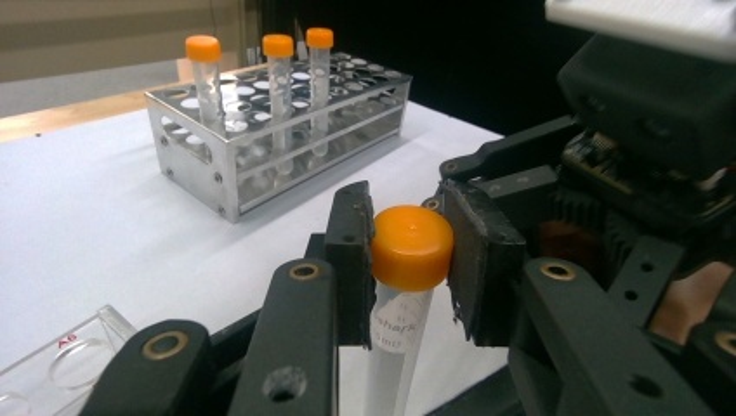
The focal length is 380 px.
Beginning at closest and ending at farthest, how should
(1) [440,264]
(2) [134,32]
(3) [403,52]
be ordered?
(1) [440,264] < (3) [403,52] < (2) [134,32]

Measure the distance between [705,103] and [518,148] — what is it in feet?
0.19

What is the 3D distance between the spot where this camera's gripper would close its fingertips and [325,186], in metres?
0.25

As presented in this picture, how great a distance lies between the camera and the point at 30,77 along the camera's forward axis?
1.23m

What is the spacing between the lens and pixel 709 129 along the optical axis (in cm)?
9.6

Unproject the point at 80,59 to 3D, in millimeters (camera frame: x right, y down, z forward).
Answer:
(-1003, -520, 1308)

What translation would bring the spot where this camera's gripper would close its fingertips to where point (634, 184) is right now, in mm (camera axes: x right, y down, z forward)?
(71, -9, 2)

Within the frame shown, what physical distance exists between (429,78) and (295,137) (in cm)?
93.3

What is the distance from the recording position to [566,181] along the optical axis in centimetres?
13.5

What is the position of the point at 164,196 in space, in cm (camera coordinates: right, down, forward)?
(-16.8, -0.9, 31.0)

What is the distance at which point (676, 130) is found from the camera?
0.10 m

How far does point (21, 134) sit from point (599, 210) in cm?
50.7

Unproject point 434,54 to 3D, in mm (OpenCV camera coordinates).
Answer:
(199, -453, 1108)

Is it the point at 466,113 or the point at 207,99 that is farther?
the point at 466,113

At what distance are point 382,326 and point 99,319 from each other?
0.360 feet

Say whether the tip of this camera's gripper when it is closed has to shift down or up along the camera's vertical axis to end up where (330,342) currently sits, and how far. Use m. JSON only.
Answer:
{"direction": "down", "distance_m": 0.018}

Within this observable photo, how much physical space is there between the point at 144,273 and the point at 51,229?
0.279 feet

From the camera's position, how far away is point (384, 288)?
0.10m

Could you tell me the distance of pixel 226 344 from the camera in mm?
70

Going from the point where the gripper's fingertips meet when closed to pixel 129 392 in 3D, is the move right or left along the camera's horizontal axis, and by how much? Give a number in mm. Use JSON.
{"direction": "left", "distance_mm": 41}

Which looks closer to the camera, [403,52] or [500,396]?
[500,396]

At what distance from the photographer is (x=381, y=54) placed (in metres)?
1.25

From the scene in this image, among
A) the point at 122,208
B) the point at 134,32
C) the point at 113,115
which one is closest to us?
the point at 122,208

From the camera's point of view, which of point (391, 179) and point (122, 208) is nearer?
point (122, 208)

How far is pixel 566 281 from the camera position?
0.07 m

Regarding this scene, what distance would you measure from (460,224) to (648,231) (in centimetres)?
6.0

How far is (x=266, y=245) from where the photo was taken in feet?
0.92
